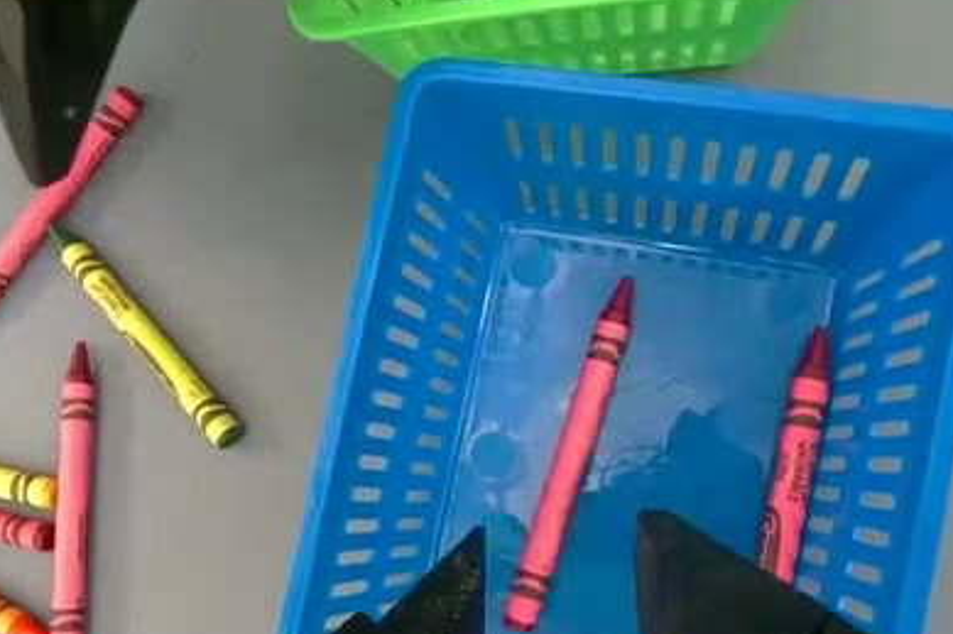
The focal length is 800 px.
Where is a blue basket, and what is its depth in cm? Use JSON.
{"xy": [790, 211], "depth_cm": 17.3}
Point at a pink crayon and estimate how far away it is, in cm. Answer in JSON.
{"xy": [611, 336], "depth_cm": 19.4}
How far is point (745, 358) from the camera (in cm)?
19.4
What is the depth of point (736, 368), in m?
0.194
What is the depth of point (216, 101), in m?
0.234
